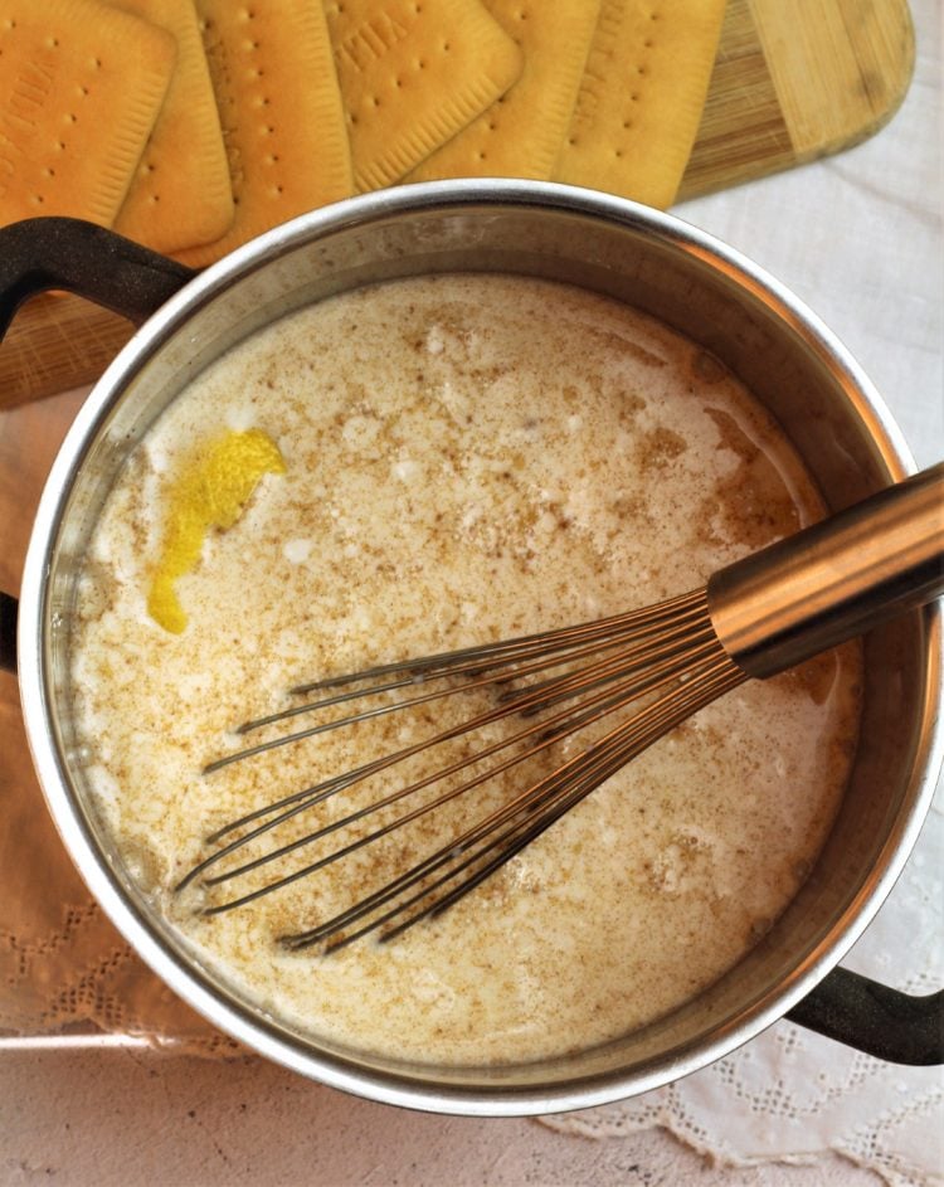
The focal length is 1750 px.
(1) What is the distance between the camera and the whisk loop located at (x=520, y=696)?
Solution: 16.2in
(2) If you measured straight from the lemon peel strip located at (x=205, y=510) to the whisk loop located at (x=520, y=696) with a ruler, what would you get?
Solution: 3.4in
(3) Is the lemon peel strip in excess of 10in from the lens? Reply YES or NO.
Solution: YES
(4) depth check: pixel (x=869, y=551) vs pixel (x=154, y=590), which is farther
Solution: pixel (x=154, y=590)
(5) distance camera pixel (x=136, y=118)
Solution: 17.6in
(6) Please compute the straight-line distance between pixel (x=154, y=590) and pixel (x=506, y=64).
Solution: 6.5in
(7) Is it more than 30in from the camera to pixel (x=506, y=64)? Reply YES or NO.
Solution: NO
